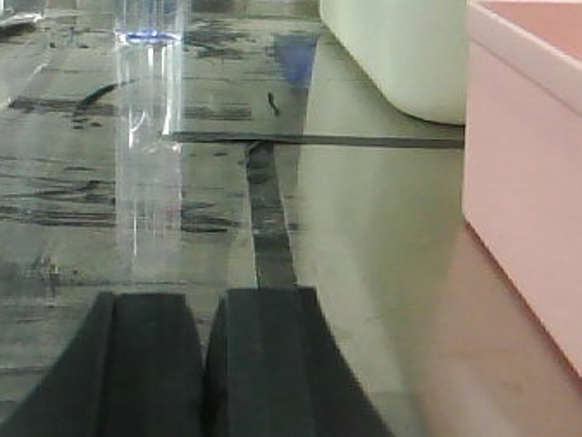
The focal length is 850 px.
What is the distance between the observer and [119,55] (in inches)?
25.24

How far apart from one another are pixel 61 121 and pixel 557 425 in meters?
0.33

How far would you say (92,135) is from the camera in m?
0.47

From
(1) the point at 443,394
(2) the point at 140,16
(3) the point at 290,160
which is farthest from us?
(2) the point at 140,16

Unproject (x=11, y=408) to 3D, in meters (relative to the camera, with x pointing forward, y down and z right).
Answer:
(0.256, 0.057, -0.084)

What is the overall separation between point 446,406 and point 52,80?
0.39 meters

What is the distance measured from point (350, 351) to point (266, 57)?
40.7 centimetres

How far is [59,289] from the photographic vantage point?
31.9 centimetres

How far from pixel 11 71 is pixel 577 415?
1.458 ft

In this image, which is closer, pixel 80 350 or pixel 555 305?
pixel 80 350

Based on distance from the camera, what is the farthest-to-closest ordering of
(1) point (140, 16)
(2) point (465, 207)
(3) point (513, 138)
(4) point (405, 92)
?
(1) point (140, 16)
(4) point (405, 92)
(2) point (465, 207)
(3) point (513, 138)

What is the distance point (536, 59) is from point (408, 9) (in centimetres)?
20.7

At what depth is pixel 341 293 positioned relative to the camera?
0.34 metres

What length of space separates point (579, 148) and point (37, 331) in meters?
0.19

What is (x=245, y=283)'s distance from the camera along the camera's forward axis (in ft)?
1.11

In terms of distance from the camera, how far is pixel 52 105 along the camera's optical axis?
51.8cm

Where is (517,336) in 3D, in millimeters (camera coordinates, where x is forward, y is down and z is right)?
(319, 41, 80)

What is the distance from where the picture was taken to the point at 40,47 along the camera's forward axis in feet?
2.12

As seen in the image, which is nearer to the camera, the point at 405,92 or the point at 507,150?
the point at 507,150

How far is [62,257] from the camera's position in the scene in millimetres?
343

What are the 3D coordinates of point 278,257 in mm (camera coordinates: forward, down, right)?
(361, 16, -5)

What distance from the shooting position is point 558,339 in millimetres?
308

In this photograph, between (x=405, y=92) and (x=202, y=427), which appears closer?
(x=202, y=427)
